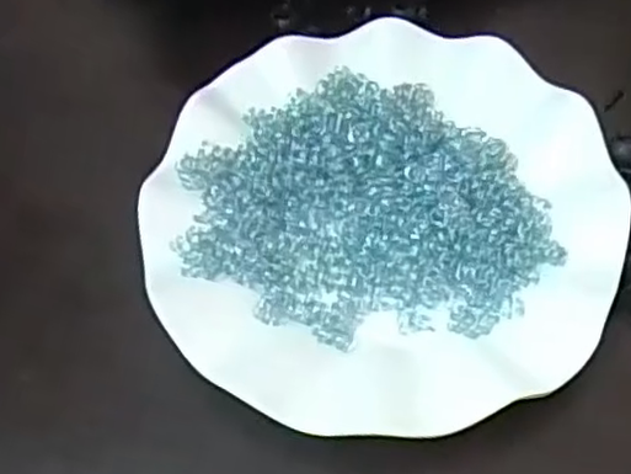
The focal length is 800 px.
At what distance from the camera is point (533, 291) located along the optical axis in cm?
30.2

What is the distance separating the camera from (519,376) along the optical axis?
0.280 metres

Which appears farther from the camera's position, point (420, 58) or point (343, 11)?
point (343, 11)

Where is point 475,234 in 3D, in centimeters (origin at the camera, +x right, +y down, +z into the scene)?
(6.3, -0.1, 31.3)

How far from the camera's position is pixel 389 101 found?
1.143 ft

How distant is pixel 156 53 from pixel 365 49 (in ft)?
0.344

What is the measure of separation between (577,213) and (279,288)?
0.400ft

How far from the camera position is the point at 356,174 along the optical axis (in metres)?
0.333

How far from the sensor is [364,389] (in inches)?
11.44

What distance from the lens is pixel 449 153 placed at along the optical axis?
332mm

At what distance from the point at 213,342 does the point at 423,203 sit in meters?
0.099

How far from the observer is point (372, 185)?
1.081 feet

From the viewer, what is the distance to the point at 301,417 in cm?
28.2

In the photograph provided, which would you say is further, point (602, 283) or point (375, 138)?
point (375, 138)

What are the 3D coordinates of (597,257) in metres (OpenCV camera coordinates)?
(0.109, 0.008, 0.300)

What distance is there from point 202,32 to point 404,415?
22.4cm

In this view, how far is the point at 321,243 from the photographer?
325 mm

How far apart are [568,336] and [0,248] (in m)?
0.235

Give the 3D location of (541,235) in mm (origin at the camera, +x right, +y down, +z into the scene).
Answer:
(89, -1, 309)

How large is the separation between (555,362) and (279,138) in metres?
0.147

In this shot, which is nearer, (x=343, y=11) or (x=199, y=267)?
(x=199, y=267)

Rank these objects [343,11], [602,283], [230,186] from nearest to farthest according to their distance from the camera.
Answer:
1. [602,283]
2. [230,186]
3. [343,11]

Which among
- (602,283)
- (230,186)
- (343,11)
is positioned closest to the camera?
(602,283)
